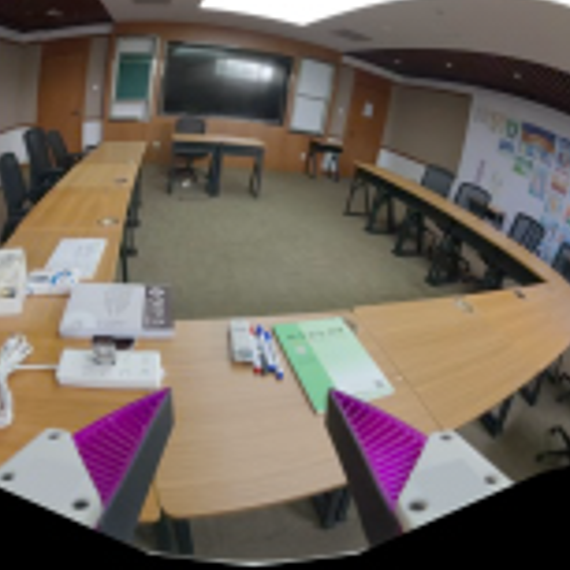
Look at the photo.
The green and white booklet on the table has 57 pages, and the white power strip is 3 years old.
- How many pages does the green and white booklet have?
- The green and white booklet has 57 pages.
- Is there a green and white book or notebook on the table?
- Yes, there is.
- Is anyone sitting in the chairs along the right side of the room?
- No, the chairs on the right are empty.
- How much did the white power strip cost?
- Can't tell from the photo.
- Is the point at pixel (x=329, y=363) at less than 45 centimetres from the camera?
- No.
